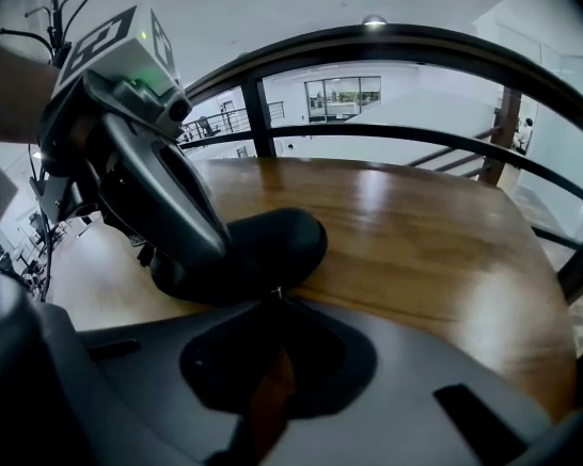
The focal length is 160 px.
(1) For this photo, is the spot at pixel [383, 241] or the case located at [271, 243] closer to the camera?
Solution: The case located at [271, 243].
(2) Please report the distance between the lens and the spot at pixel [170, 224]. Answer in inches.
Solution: 2.6 in.
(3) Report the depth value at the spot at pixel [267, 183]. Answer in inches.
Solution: 11.3 in.
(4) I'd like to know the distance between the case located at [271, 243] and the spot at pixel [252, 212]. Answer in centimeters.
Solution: 12.9 cm.
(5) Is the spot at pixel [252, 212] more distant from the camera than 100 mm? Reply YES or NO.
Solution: YES.
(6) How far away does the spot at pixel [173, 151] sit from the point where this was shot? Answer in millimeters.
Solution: 95 mm.
